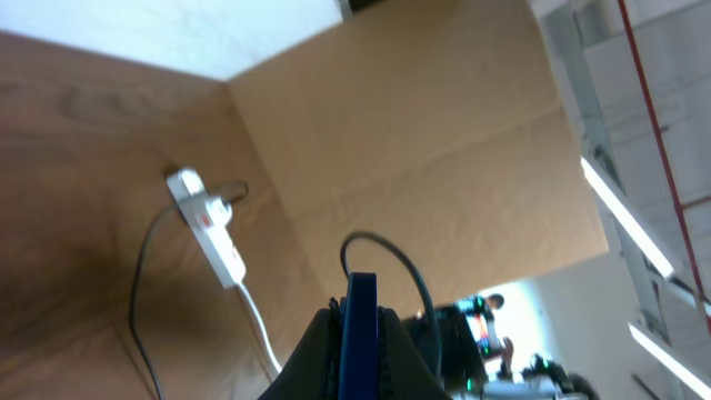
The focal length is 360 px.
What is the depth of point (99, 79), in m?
0.517
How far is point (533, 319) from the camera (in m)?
3.526
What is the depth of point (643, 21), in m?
2.414
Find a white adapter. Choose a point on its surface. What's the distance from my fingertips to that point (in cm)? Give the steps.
Where the fingertips would meet: at (354, 328), depth ≈ 9.5 cm
White adapter: at (206, 211), depth ≈ 56.2 cm
Ahead = object depth − fingertip depth = 56.2 − 9.5 = 46.7 cm
Right of the fingertips ≈ -23.7 cm
Down from the fingertips ≈ -1.6 cm
Straight-line distance = √(ahead² + right² + down²) = √(46.7² + (-23.7)² + (-1.6)²) = 52.4 cm
